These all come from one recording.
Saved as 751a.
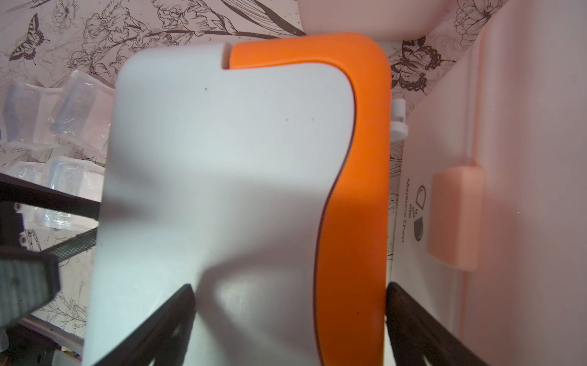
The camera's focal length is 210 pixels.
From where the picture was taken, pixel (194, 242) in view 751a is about 10 centimetres away.
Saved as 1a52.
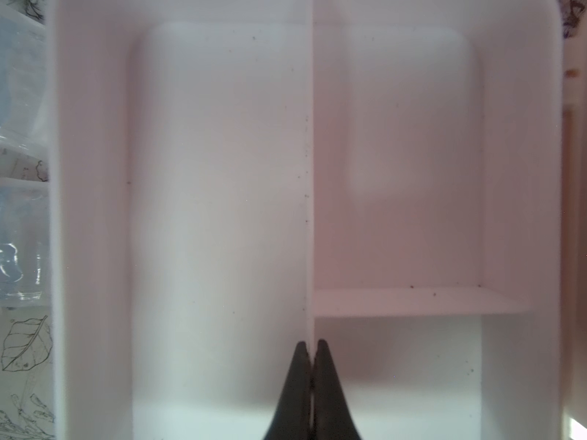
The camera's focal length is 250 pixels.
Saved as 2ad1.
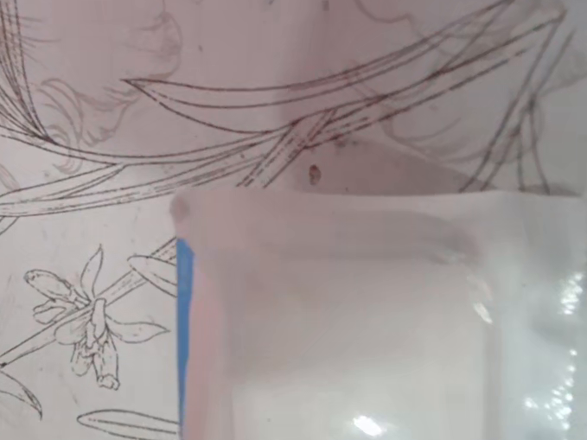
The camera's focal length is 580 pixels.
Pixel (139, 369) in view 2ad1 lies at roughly 16 centimetres from the camera.
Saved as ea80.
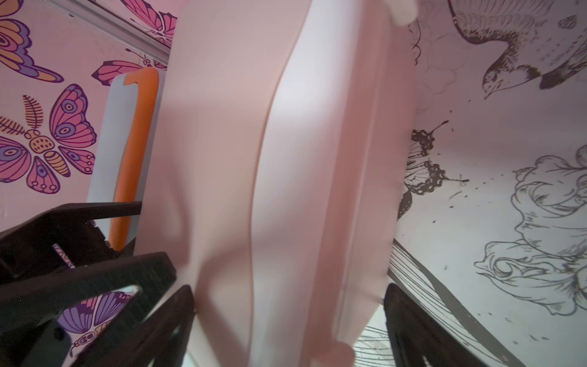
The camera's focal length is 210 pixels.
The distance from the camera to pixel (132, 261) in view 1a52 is 11 centimetres.
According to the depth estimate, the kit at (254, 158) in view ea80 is 8 centimetres from the camera.
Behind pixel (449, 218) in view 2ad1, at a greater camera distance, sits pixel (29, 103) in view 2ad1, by 2 centimetres.
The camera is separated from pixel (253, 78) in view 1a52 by 10 centimetres.
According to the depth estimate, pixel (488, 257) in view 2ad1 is 13 centimetres from the camera.
